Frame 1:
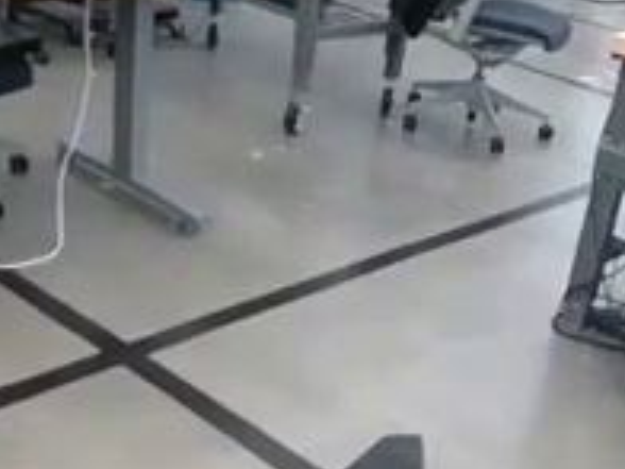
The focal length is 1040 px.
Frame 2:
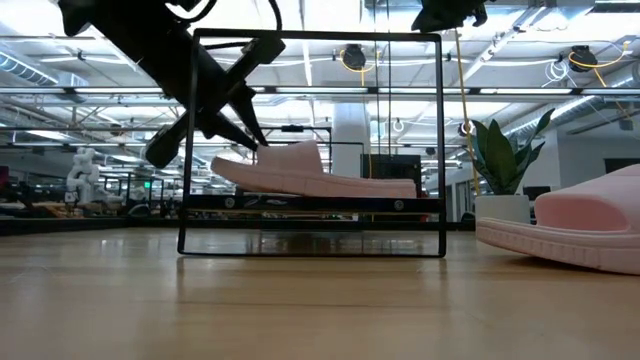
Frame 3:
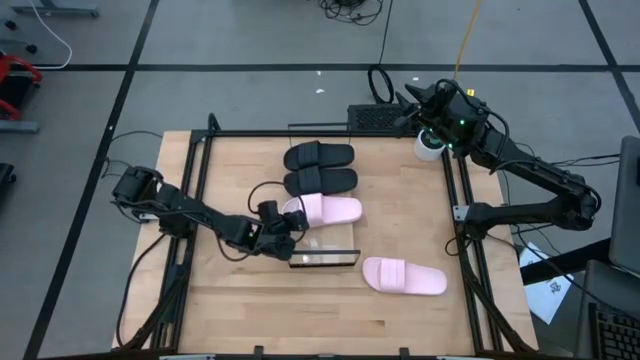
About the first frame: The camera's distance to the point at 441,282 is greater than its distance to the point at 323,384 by 0.59 m.
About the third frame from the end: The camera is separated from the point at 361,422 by 2.33 m.
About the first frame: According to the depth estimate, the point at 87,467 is 2.08 m from the camera.
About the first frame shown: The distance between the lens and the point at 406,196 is 3.68 m.
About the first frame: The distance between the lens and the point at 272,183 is 3.63 m.
